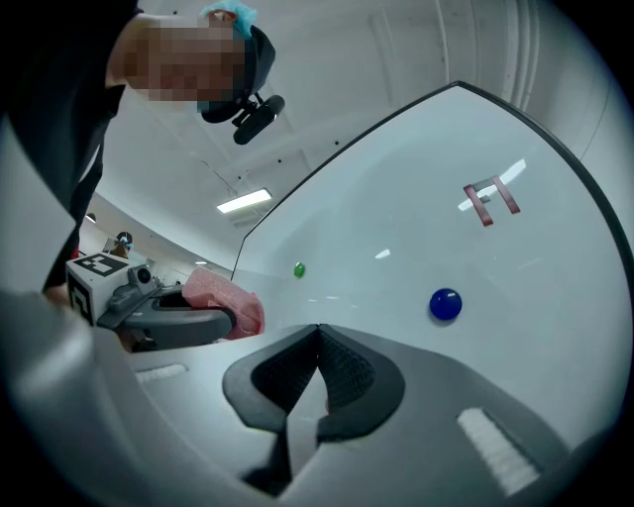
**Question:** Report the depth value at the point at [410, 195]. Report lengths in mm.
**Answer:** 154

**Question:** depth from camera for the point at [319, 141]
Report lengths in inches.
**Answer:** 80

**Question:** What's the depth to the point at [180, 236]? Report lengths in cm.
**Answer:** 269

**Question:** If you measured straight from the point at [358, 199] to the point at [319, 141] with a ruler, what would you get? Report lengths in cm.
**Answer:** 244

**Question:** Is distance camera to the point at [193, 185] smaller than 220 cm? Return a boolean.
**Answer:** False

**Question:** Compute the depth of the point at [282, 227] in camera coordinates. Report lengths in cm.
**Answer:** 45

